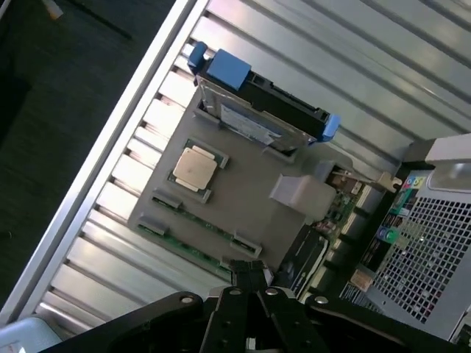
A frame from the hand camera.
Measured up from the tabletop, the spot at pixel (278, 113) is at 15.7 centimetres.
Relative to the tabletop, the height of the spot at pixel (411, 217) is 6.1 centimetres.
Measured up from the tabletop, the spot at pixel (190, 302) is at 27.0 centimetres.
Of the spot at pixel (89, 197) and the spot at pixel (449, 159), the spot at pixel (449, 159) is higher.
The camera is 36.9 centimetres above the tabletop.
